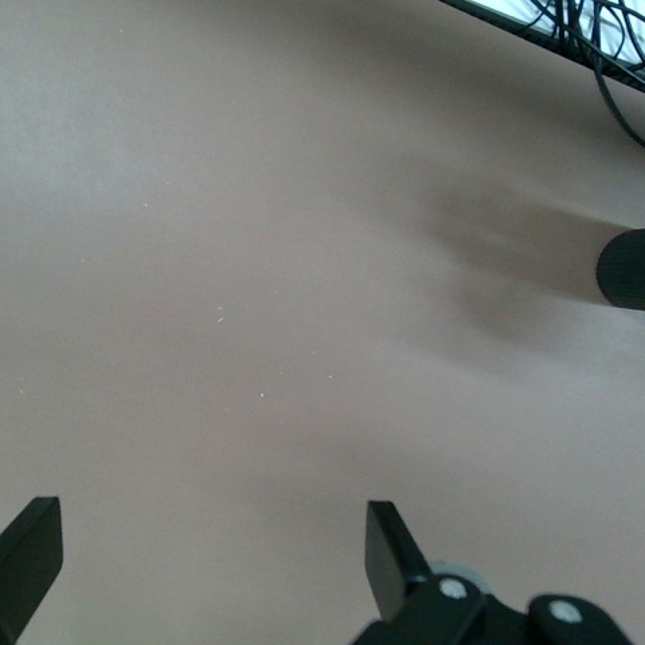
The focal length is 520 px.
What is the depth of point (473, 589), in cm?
10.4
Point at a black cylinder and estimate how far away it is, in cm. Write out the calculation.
Location: (640, 269)
Edges: (637, 230), (637, 309)
Size in pixels = 309 - 230 = 79 px
True size ~ 8.7 cm
Depth = focal length * true size / size in pixels = 520 * 8.7 / 79 = 57.3 cm
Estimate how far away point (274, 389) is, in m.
0.618
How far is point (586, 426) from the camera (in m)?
0.642
